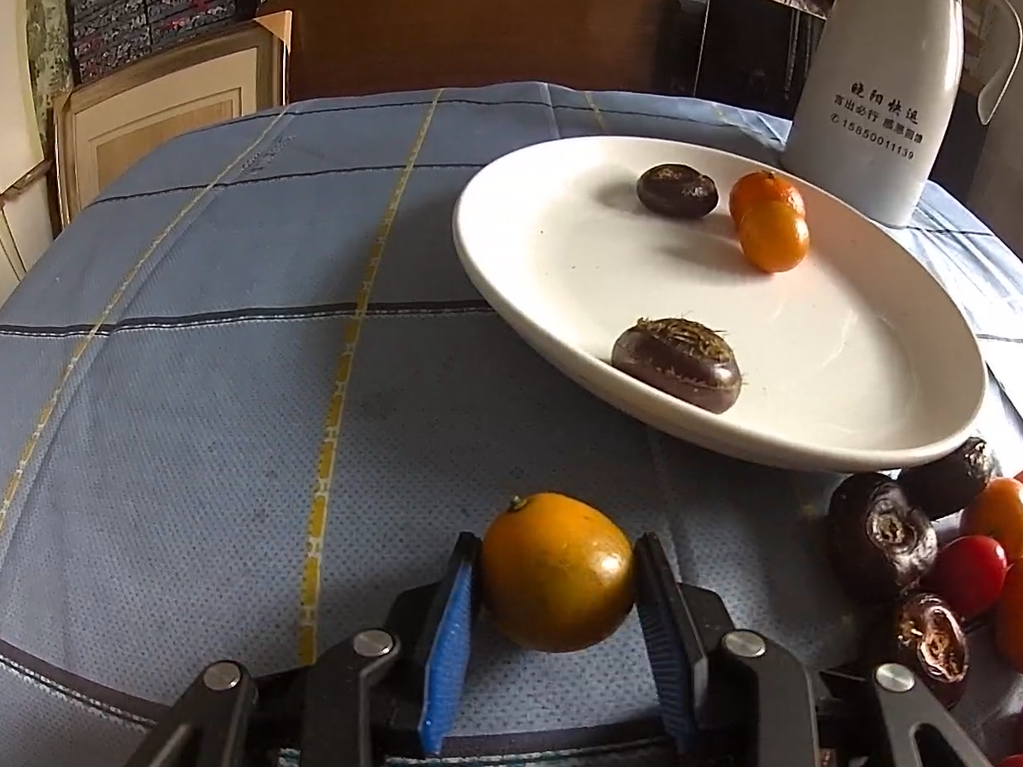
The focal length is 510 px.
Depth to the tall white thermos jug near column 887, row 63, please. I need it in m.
~0.262 m
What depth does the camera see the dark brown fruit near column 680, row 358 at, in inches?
~5.6 in
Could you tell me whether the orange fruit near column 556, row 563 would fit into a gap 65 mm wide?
yes
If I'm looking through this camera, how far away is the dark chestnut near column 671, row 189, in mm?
~258 mm
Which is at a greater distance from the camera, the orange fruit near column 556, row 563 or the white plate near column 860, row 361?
the white plate
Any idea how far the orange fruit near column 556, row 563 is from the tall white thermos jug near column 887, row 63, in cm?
~43.9 cm
